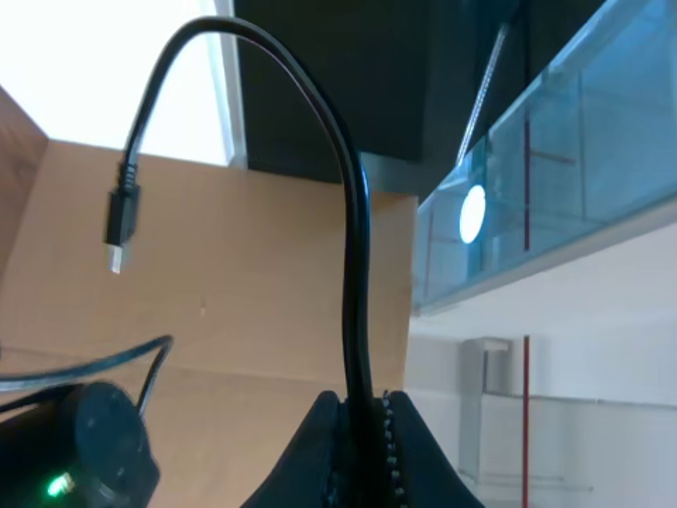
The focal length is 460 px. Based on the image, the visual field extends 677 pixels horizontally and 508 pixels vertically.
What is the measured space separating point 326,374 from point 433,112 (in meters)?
0.54

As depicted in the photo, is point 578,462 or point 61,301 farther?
point 578,462

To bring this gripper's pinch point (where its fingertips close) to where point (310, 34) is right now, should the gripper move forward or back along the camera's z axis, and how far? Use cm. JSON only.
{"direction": "forward", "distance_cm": 57.9}

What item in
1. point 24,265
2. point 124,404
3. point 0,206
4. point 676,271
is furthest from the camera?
point 676,271

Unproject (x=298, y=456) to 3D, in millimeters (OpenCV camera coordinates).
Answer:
(-6, 29, 66)

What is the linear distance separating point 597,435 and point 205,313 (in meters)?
2.83

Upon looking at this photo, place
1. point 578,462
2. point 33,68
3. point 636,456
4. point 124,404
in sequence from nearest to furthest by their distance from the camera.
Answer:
point 124,404 < point 33,68 < point 636,456 < point 578,462

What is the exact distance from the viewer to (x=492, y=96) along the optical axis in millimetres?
782

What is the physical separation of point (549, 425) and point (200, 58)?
10.624 ft

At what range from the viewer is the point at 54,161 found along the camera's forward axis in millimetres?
942

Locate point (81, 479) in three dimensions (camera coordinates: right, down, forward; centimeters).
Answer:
(-10.7, 9.4, 19.6)

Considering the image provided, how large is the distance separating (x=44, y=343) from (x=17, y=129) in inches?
15.28

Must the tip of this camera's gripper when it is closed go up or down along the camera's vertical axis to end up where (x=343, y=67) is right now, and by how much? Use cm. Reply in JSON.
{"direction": "up", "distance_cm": 33.4}

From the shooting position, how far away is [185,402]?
0.86 metres

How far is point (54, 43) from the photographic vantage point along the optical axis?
2.171 ft

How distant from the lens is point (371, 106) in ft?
2.71

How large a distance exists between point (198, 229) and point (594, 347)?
2.32m

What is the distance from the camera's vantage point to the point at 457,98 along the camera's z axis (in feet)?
2.58

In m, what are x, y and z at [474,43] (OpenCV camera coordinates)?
(0.202, -0.313, 0.666)

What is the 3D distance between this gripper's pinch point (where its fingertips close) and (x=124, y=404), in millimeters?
195

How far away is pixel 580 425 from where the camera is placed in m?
2.95

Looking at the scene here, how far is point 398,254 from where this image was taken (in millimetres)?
979

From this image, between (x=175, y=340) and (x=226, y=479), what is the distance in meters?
0.27

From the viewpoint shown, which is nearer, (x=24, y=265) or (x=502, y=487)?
(x=24, y=265)

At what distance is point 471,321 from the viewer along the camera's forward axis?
2.62 metres

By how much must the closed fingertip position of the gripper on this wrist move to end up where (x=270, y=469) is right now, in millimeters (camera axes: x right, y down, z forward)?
(-129, 362, 753)

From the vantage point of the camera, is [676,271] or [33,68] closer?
[33,68]
